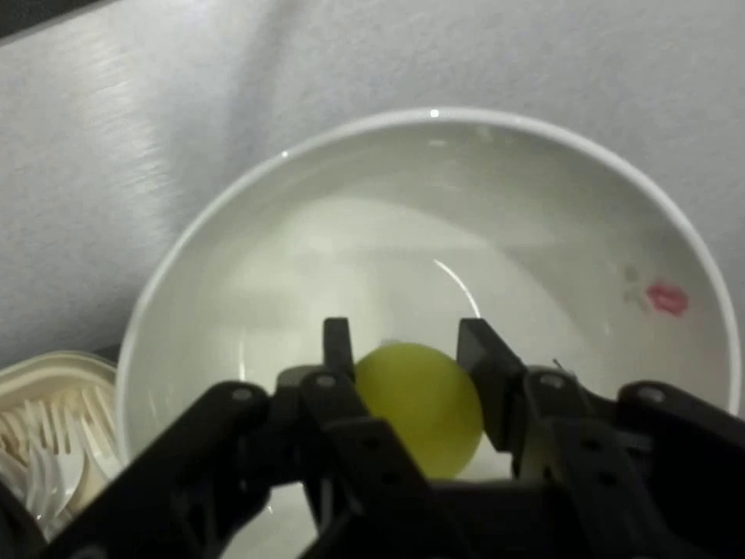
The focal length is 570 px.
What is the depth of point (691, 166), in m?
0.219
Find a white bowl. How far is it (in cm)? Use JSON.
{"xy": [437, 216], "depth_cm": 20.7}
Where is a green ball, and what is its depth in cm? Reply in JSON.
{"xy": [416, 389], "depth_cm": 14.7}
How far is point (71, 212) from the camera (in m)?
0.222
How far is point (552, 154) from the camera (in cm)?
14.9
